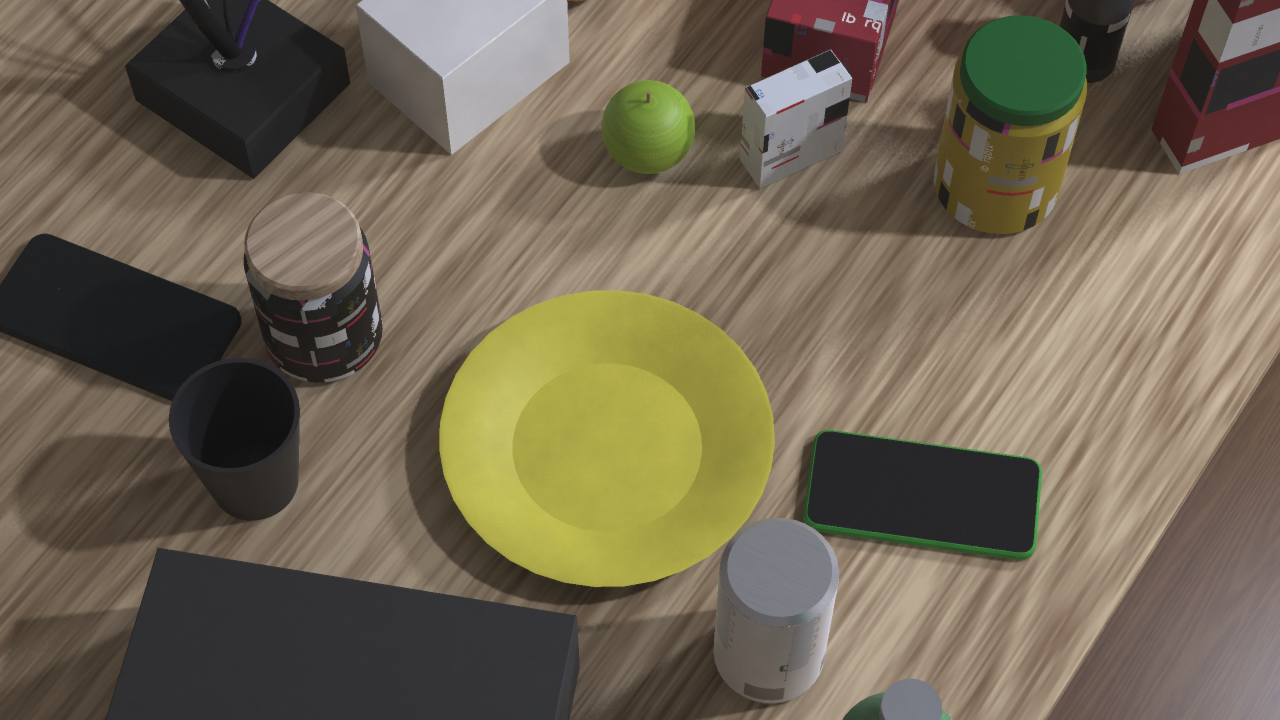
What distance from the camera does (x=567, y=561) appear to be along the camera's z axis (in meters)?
1.417

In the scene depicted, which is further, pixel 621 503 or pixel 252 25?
pixel 252 25

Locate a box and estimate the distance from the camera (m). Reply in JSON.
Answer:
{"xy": [795, 118], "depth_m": 1.518}

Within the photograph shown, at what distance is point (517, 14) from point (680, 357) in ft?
0.821

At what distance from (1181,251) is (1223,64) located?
13.6 centimetres

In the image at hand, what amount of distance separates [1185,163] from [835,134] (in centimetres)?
23.4

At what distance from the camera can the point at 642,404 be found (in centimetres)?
148.3

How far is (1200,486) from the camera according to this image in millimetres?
2317

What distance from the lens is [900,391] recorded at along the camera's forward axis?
1.493 m

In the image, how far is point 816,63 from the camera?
1.518 metres

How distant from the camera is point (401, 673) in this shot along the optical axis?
131.3 cm

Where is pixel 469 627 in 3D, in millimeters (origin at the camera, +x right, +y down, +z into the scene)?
(-96, 151, 1327)

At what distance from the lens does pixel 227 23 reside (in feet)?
5.075

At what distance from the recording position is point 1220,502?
2.309m

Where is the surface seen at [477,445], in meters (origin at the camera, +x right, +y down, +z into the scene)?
(-0.101, 0.053, 1.459)

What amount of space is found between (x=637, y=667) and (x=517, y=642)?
105mm

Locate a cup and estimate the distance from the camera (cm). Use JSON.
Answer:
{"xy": [240, 433], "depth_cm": 145.7}
